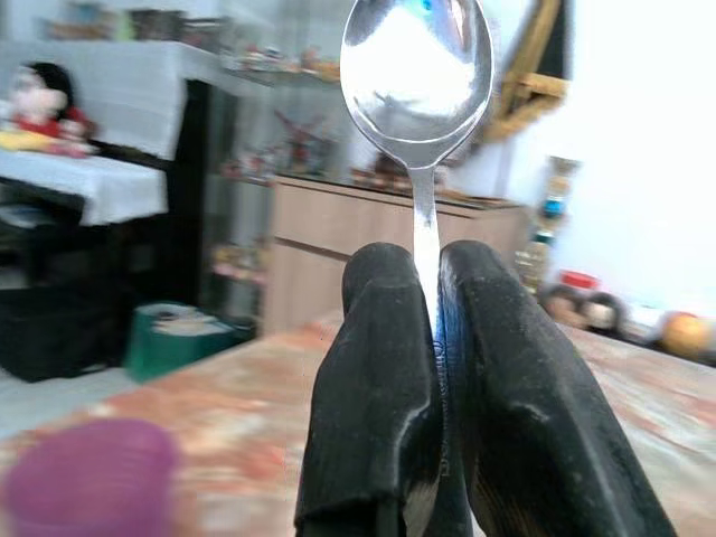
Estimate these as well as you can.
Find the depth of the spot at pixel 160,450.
0.231m or so.
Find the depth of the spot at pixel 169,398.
0.413m or so.
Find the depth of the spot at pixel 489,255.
0.087m or so.
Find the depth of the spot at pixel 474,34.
0.115m or so.
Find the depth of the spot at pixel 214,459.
0.341m or so.
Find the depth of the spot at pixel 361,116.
0.119m or so.
